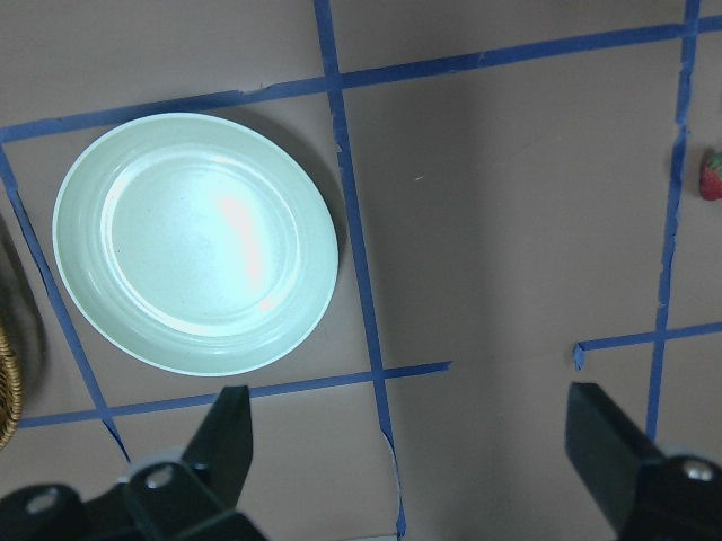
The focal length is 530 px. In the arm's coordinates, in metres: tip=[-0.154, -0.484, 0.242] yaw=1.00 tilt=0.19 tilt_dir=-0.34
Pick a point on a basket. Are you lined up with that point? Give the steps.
Basket: pixel (11, 386)
Going straight down, the gripper lands at: (377, 197)
Offset right in the picture ~ -0.277 m
Offset up in the picture ~ -0.126 m
Picture right, in the arm's axes = (cos(yaw), sin(yaw)) = (cos(1.00), sin(1.00)) = (0.540, 0.841)
Picture up, in the arm's axes = (-sin(yaw), cos(yaw)) = (-0.841, 0.540)
Move = offset right * picture right + offset up * picture up = -0.277 * (0.540, 0.841) + (-0.126) * (-0.841, 0.540) = (-0.044, -0.301) m
Target = tip + move = (-0.154, -0.484) + (-0.044, -0.301) = (-0.198, -0.785) m
Length of the move = sqrt((-0.044)**2 + (-0.301)**2) = 0.304 m
Lined up (within 0.02 m)? 0.304 >= 0.02, so no
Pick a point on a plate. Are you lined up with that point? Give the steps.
Plate: pixel (194, 237)
Going straight down, the gripper lands at: (377, 197)
Offset right in the picture ~ -0.134 m
Offset up in the picture ~ -0.024 m
Picture right, in the arm's axes = (cos(yaw), sin(yaw)) = (cos(1.00), sin(1.00)) = (0.540, 0.841)
Picture up, in the arm's axes = (-sin(yaw), cos(yaw)) = (-0.841, 0.540)
Move = offset right * picture right + offset up * picture up = -0.134 * (0.540, 0.841) + (-0.024) * (-0.841, 0.540) = (-0.052, -0.126) m
Target = tip + move = (-0.154, -0.484) + (-0.052, -0.126) = (-0.206, -0.610) m
Length of the move = sqrt((-0.052)**2 + (-0.126)**2) = 0.136 m
Lined up (within 0.02 m)? 0.136 >= 0.02, so no
